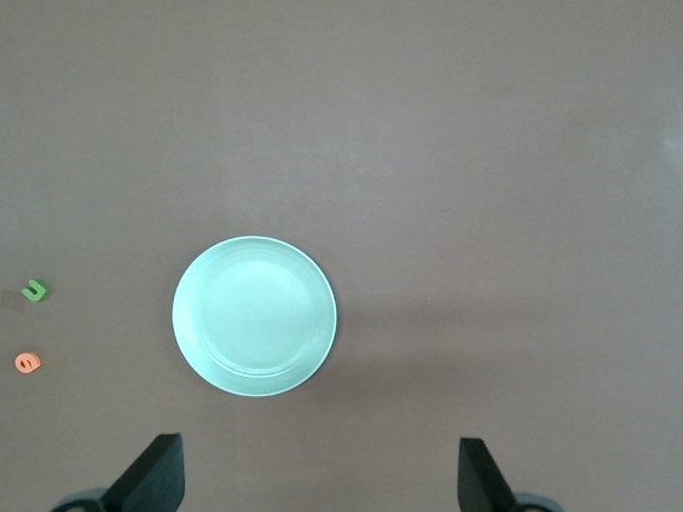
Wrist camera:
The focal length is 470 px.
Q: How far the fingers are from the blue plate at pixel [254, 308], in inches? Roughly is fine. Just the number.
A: 17
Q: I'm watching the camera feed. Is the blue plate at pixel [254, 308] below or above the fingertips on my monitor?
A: above
